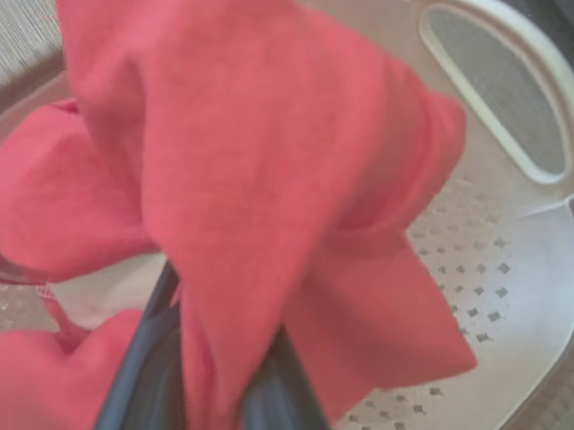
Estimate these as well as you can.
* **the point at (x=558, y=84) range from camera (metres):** 0.16
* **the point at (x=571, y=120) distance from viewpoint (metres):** 0.17
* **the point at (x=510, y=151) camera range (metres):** 0.20
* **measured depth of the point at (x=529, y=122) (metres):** 0.39
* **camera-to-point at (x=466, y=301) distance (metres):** 0.25
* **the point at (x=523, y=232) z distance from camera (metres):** 0.21
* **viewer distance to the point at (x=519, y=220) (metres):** 0.21
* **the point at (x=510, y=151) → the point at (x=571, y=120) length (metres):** 0.03
